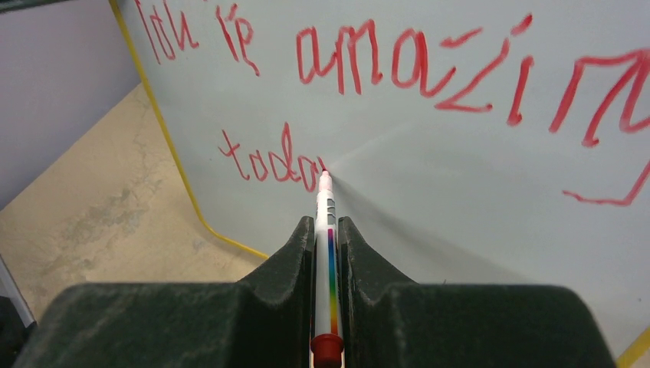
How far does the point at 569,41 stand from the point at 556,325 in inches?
4.85

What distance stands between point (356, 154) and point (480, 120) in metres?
0.071

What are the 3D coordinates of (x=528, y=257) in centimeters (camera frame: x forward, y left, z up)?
(17.5, -10.4, -3.7)

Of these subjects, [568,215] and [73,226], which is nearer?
[568,215]

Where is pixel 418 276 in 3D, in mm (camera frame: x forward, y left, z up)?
(229, -60, -60)

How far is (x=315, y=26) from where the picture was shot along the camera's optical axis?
0.161 metres

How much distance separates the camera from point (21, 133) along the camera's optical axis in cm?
49.2

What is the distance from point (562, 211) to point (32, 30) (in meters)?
0.644

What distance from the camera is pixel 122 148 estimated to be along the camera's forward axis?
49.3 cm

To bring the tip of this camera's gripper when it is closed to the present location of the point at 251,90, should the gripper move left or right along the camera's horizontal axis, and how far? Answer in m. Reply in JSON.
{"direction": "left", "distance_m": 0.048}

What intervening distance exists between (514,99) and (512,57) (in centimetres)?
1.7

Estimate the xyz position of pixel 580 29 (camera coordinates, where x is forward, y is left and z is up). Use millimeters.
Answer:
(112, -85, 54)

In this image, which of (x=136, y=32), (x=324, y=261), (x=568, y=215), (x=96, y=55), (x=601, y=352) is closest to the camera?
(x=601, y=352)

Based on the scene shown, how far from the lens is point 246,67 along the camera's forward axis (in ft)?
0.649

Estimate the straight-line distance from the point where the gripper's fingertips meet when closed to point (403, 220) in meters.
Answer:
0.073

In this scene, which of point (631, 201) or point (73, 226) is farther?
point (73, 226)

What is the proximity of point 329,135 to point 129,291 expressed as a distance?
16.7 centimetres

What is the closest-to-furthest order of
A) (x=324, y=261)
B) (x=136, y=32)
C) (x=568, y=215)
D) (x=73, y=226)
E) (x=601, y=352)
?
(x=601, y=352), (x=324, y=261), (x=568, y=215), (x=136, y=32), (x=73, y=226)

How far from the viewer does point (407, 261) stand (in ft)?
0.741

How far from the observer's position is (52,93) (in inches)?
19.74

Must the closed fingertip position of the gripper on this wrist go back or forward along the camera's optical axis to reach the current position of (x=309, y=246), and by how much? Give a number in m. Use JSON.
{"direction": "back", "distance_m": 0.037}

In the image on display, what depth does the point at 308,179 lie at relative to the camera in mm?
227

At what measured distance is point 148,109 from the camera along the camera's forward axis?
525mm

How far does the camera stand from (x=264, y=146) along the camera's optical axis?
0.758ft

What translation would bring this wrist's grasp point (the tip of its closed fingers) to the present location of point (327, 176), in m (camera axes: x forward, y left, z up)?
(0.053, 0.000, 0.033)

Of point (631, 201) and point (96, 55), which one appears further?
point (96, 55)

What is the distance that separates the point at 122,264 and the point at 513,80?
1.406 feet
